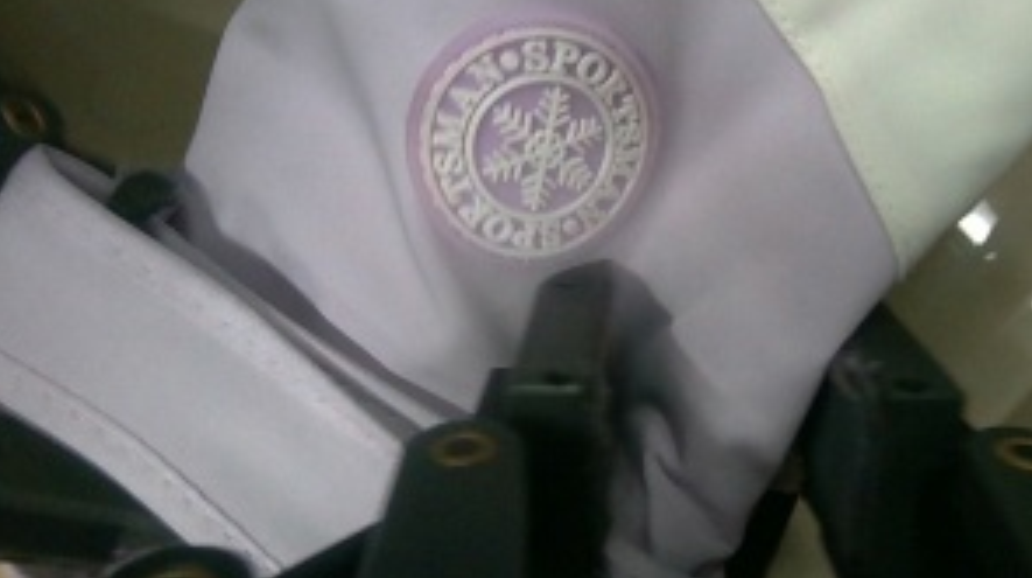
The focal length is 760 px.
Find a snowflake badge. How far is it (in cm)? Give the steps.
Position in the image: (529, 117)
Edge pixels: (415, 153), (652, 129)
Span in pixels = sqrt((652 - 415)^2 + (153 - 129)^2) = 238 px
Physical span: about 2.6 cm
Depth = focal length * physical span / span in pixels = 760 * 2.6 / 238 = 8.3 cm
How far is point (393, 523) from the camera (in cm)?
6.0
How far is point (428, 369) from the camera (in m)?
0.089
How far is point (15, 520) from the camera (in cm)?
9.0
